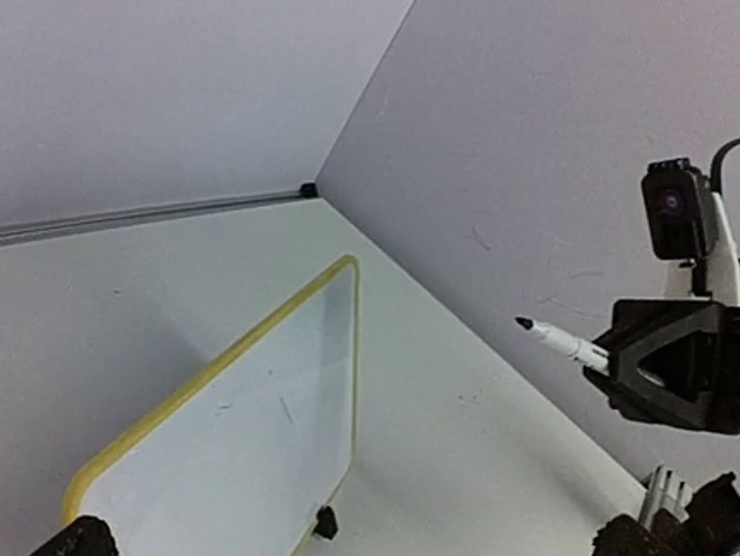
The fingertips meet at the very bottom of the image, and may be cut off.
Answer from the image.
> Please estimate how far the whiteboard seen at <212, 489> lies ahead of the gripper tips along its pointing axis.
about 5.8 inches
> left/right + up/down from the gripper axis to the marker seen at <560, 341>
right: 3.1 inches / down: 1.7 inches
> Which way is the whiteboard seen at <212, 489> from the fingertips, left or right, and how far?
left: 3.2 inches
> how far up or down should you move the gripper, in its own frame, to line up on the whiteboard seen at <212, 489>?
down: 6.1 inches
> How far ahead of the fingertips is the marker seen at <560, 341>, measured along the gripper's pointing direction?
about 5.0 inches
